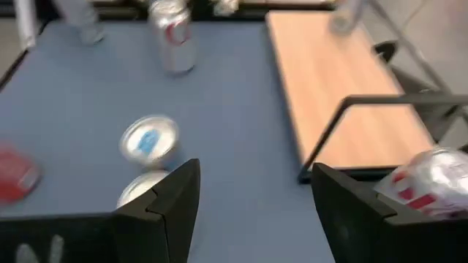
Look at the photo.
The off-center distance of the red can seen at (20, 177) from the gripper centerline is 29.1 cm to the left.
